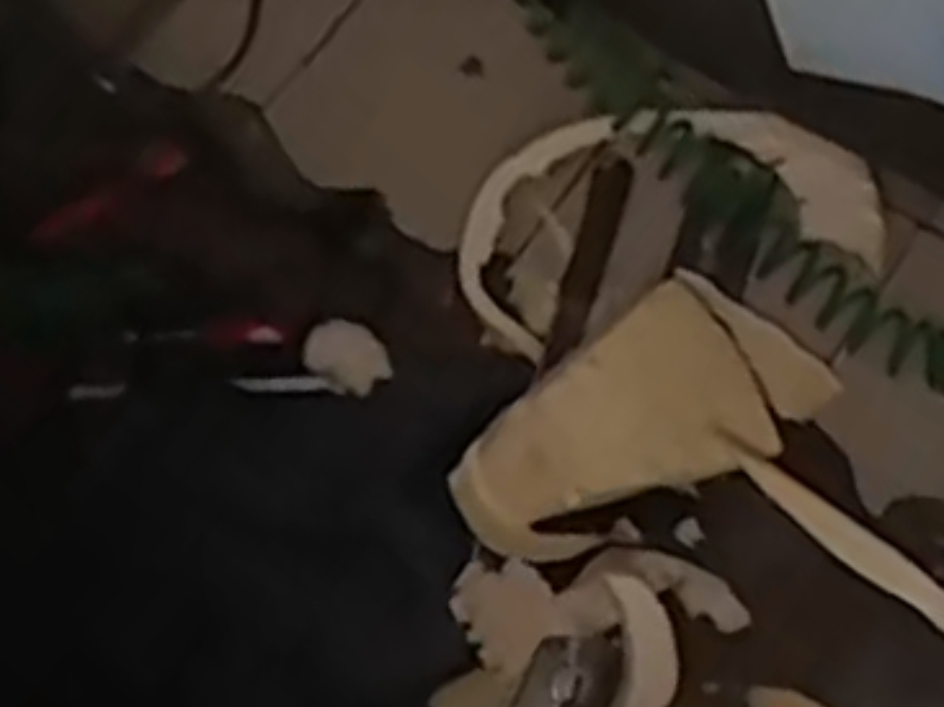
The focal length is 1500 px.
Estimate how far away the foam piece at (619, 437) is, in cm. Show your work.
Edges: (490, 551), (771, 322)
Physical size ≈ 30.7 cm
Size in the image = √((771 − 490)² + (551 − 322)²) = 362 px
Distance from the camera = focal length × physical size / size in the image = 1500 × 30.7 / 362 = 127.2 cm
